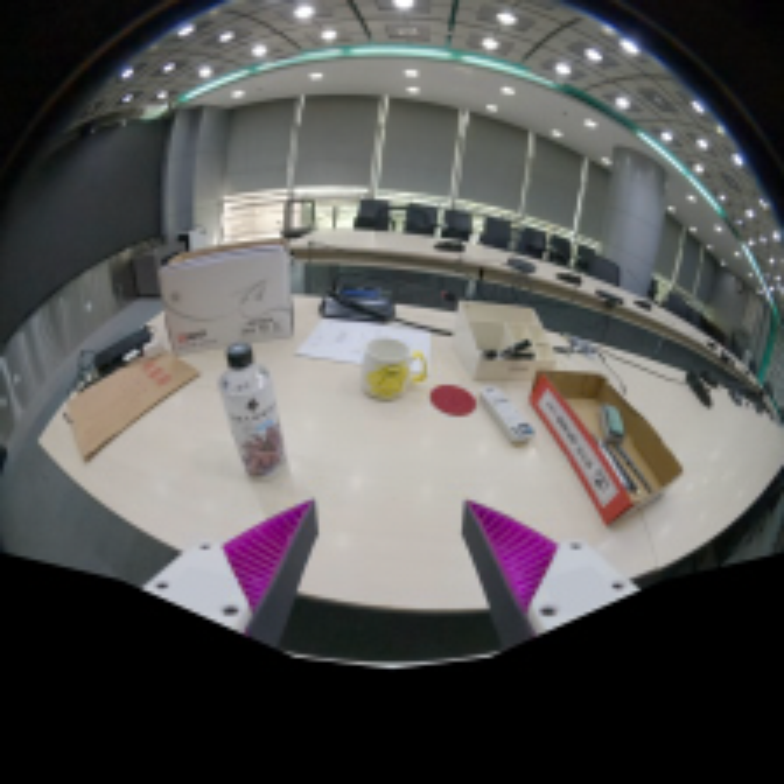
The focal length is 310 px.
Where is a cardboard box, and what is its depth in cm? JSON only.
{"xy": [215, 299], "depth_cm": 60.2}
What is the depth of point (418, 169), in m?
4.114
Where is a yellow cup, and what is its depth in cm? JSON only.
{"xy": [386, 362], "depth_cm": 53.9}
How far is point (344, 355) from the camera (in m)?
0.701
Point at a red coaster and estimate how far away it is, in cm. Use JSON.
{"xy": [456, 400], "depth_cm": 60.4}
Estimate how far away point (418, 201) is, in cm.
447.4
